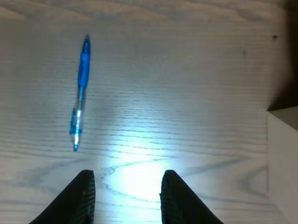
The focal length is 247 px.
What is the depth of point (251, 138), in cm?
32.9
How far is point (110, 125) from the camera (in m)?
0.318
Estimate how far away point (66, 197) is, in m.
0.070
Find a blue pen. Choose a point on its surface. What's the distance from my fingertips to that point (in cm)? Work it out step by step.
Where the fingertips would meet: pixel (123, 182), depth ~ 9.5 cm
Blue pen: pixel (80, 92), depth ~ 29.8 cm
Ahead = object depth - fingertip depth = 29.8 - 9.5 = 20.3 cm
Right of the fingertips ~ -5.4 cm
Down from the fingertips ~ -3.8 cm
Distance = sqrt(ahead**2 + right**2 + down**2) = sqrt(20.3**2 + (-5.4)**2 + (-3.8)**2) = 21.3 cm
